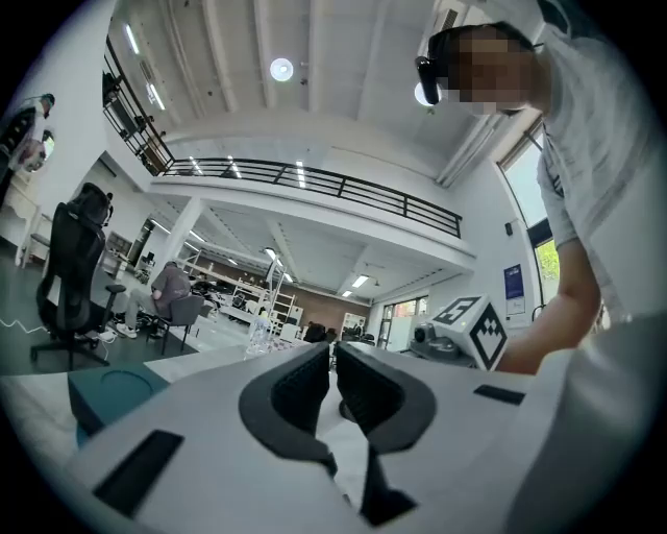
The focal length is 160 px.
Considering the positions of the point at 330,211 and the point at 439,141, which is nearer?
the point at 330,211

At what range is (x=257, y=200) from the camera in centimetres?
236.5

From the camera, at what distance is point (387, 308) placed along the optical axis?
20.052 feet

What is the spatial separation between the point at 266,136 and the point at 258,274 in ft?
18.083

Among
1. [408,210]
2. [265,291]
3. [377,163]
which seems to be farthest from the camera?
[377,163]

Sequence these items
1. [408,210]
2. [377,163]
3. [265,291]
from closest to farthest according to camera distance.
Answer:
[265,291] → [408,210] → [377,163]

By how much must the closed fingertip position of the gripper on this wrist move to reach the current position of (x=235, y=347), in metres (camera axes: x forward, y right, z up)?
(0.621, -0.540, -0.402)

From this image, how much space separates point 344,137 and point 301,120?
136.8cm

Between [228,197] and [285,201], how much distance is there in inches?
42.28

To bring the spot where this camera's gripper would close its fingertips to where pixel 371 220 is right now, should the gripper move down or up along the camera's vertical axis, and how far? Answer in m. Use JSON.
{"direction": "up", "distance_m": 0.758}

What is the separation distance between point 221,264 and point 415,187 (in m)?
8.430

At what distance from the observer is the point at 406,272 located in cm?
386.0

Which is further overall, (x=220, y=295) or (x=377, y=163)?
(x=377, y=163)

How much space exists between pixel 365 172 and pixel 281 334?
12.174 feet

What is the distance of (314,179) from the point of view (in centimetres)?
298.5

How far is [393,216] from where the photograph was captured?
7.766ft

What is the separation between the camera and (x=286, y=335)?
2.511 m

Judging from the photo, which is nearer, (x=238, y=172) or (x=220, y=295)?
(x=220, y=295)

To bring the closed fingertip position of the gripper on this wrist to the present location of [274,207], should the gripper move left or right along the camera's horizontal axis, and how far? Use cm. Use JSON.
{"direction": "left", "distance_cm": 91.7}

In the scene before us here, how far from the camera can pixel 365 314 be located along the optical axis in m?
6.590

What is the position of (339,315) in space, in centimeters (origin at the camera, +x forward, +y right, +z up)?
(652.9, 32.3, -214.1)

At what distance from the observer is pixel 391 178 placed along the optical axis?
320.3 cm

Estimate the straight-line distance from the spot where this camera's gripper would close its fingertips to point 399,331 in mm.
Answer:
5661

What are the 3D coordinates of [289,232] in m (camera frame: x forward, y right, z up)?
(3.410, -0.947, 0.746)

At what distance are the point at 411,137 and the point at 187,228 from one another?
5614 millimetres

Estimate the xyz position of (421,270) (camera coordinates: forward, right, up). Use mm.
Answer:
(3546, 2198, -129)

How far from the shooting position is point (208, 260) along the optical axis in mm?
6417
